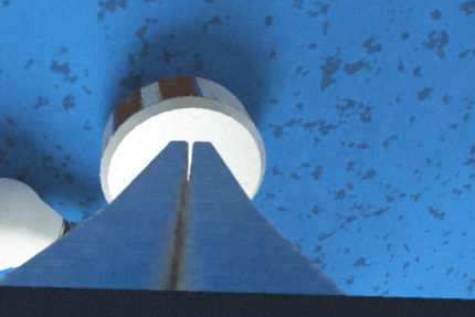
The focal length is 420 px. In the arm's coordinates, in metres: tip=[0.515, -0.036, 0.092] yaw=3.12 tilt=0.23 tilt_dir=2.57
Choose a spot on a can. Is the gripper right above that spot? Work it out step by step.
Can: pixel (179, 119)
Going straight down, the gripper lands at: (155, 38)
Gap right in the picture ≈ 0.008 m
Gap up in the picture ≈ -0.028 m
Picture right, in the arm's axes = (cos(yaw), sin(yaw)) = (cos(3.12), sin(3.12)) = (-1.000, 0.022)
Picture up, in the arm's axes = (-sin(yaw), cos(yaw)) = (-0.022, -1.000)
Move = gap right × picture right + gap up × picture up = 0.008 × (-1.000, 0.022) + (-0.028) × (-0.022, -1.000) = (-0.007, 0.028) m
New position = tip + move = (0.515, -0.036) + (-0.007, 0.028) = (0.508, -0.008) m
Length of the move = √((-0.007)² + 0.028²) = 0.029 m
Lined up (within 0.02 m)? 0.029 ≥ 0.02, so no
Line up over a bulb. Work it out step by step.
Bulb: pixel (1, 224)
Going straight down, the gripper lands at: (155, 38)
Gap right in the picture ≈ -0.076 m
Gap up in the picture ≈ -0.076 m
Picture right, in the arm's axes = (cos(yaw), sin(yaw)) = (cos(3.12), sin(3.12)) = (-1.000, 0.022)
Picture up, in the arm's axes = (-sin(yaw), cos(yaw)) = (-0.022, -1.000)
Move = gap right × picture right + gap up × picture up = -0.076 × (-1.000, 0.022) + (-0.076) × (-0.022, -1.000) = (0.078, 0.074) m
New position = tip + move = (0.515, -0.036) + (0.078, 0.074) = (0.593, 0.038) m
Length of the move = √(0.078² + 0.074²) = 0.108 m
Already lined up (within 0.02 m)? 0.108 ≥ 0.02, so no
